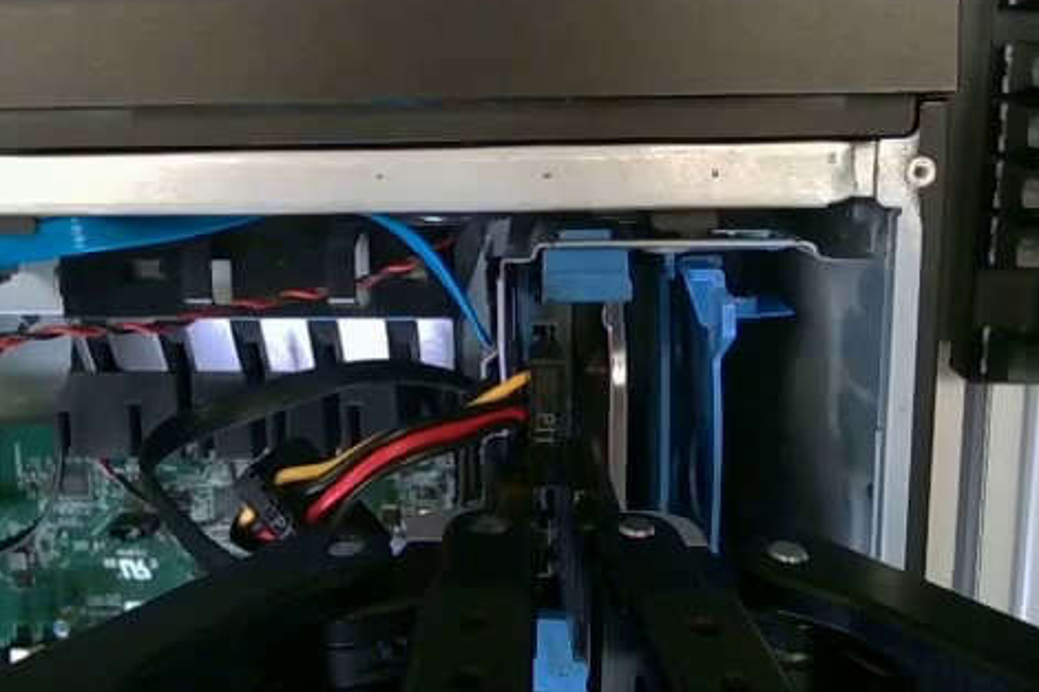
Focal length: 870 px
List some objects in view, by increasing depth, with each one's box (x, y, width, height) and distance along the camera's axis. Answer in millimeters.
1. blue plastic bracket: [542, 230, 90, 73]; 162 mm
2. blue plastic bracket: [679, 254, 112, 297]; 175 mm

